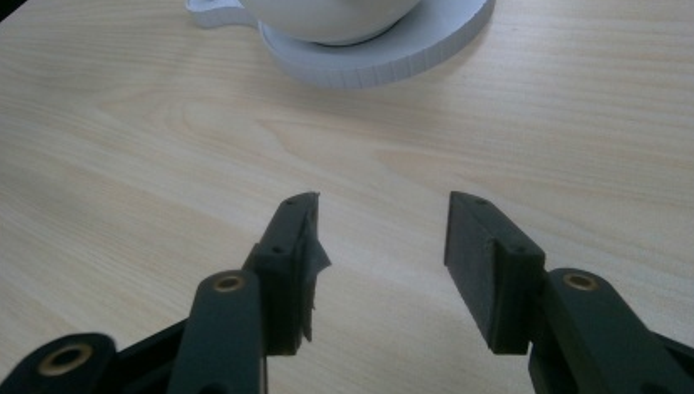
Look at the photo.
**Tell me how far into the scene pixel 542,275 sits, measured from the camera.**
7.2 cm.

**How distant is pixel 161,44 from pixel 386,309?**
29.9 cm.

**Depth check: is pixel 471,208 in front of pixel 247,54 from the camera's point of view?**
Yes.

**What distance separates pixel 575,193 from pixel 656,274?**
4.1 cm.

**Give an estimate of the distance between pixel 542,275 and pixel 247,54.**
26.3 cm.

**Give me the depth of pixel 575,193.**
15.8 cm.

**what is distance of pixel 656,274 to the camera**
13.6 cm.

